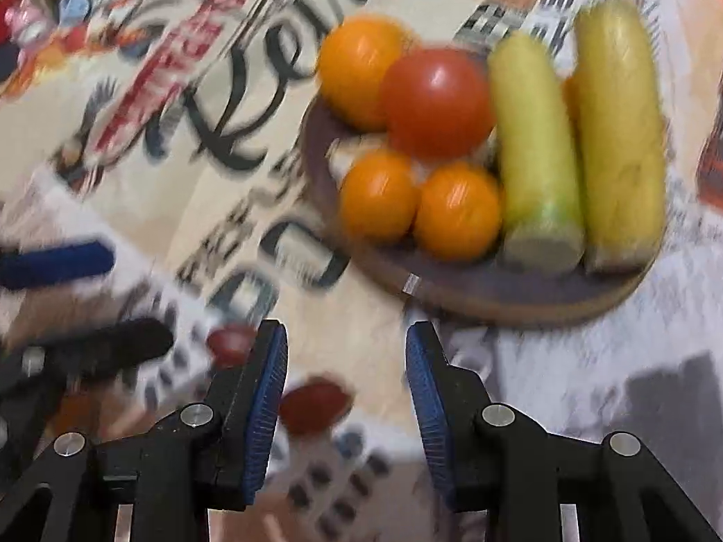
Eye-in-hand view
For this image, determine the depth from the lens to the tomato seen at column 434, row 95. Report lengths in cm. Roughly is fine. 16 centimeters
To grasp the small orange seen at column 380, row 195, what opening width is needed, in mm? 29 millimeters
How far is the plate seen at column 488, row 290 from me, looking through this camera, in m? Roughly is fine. 0.16 meters
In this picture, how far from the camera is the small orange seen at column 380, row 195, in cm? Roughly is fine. 15 centimeters
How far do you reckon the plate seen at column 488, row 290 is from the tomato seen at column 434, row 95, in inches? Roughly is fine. 3 inches
